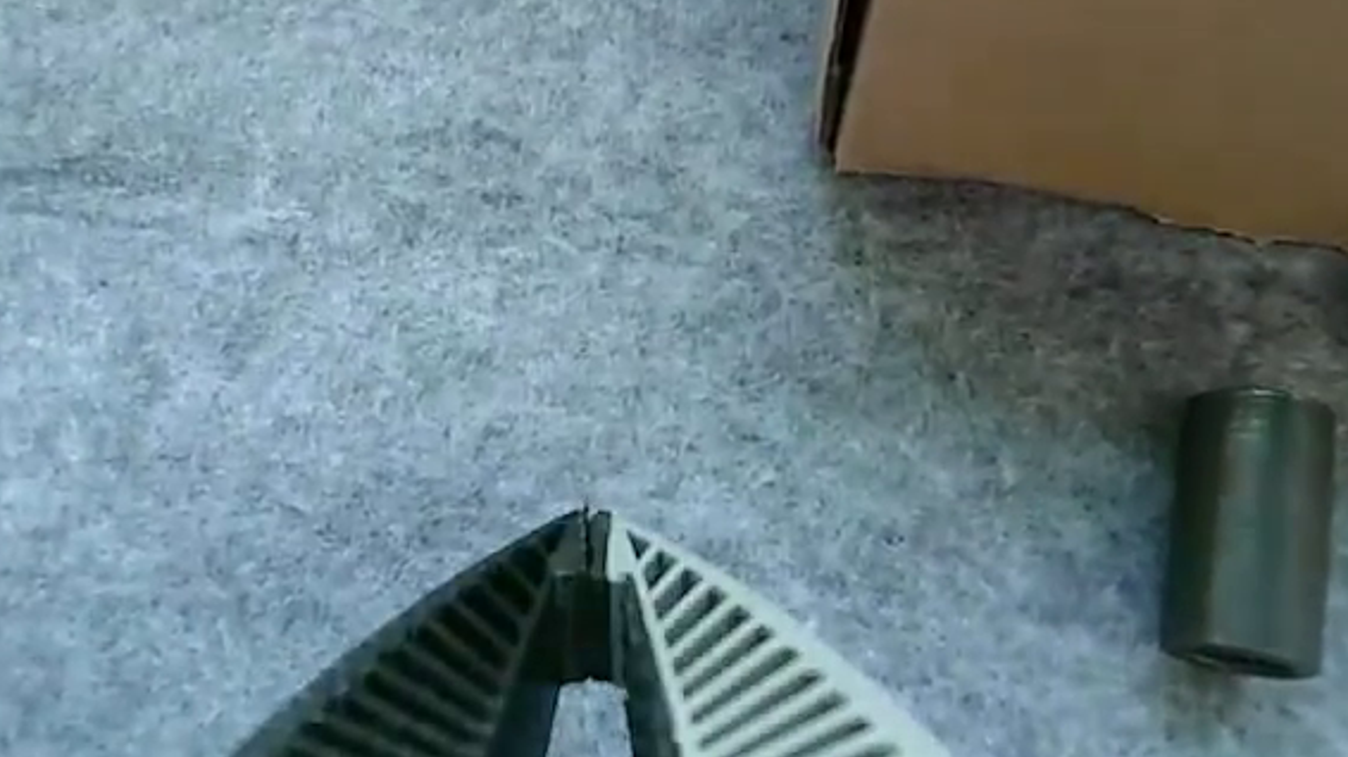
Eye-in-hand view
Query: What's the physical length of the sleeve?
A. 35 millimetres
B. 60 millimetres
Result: A
